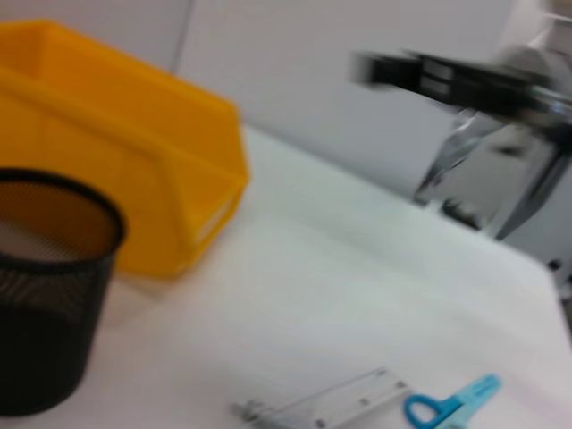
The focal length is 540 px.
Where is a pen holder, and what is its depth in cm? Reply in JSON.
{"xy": [45, 286], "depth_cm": 24.4}
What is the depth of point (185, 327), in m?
0.387
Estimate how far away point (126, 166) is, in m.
0.358
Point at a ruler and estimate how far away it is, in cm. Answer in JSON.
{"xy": [340, 403], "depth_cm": 37.6}
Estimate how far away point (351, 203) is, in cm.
69.3
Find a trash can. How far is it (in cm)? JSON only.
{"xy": [45, 340], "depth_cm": 26.4}
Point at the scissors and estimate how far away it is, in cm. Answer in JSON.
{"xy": [451, 405], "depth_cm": 41.1}
